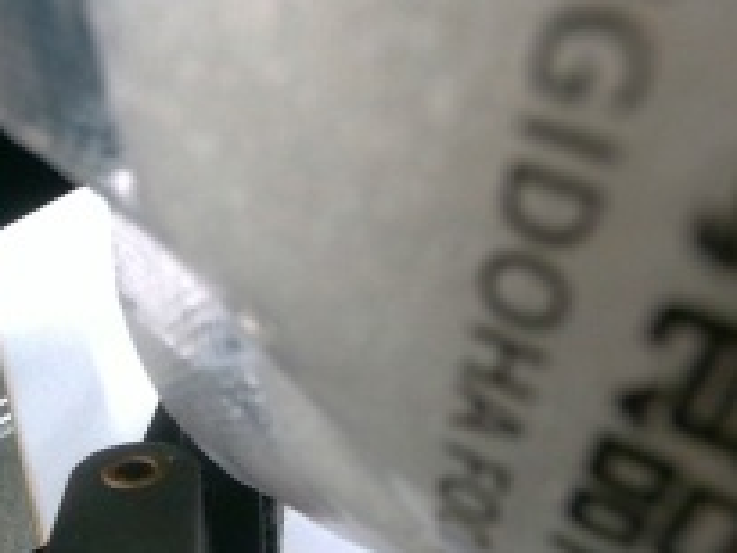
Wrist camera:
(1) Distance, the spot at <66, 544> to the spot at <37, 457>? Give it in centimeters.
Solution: 22.4cm.
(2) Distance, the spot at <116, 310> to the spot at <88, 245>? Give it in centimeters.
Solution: 5.0cm.
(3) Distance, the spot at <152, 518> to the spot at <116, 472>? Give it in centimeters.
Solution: 1.0cm.
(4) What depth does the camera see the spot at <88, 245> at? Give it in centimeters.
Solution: 35.1cm.
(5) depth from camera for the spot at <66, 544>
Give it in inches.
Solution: 2.9in.
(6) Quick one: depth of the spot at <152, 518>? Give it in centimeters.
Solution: 7.9cm.
